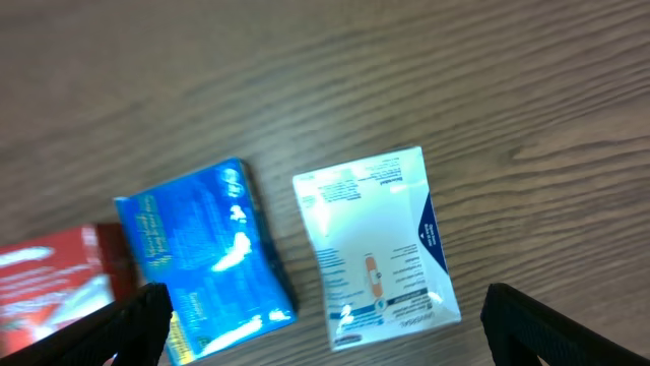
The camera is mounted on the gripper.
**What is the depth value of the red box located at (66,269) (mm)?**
Approx. 210 millimetres.

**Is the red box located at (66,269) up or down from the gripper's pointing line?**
Down.

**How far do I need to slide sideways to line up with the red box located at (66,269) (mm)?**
165 millimetres left.

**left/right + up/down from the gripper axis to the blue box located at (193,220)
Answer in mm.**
82 millimetres left, then 37 millimetres down.

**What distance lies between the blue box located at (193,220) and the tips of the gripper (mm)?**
Approx. 140 millimetres.

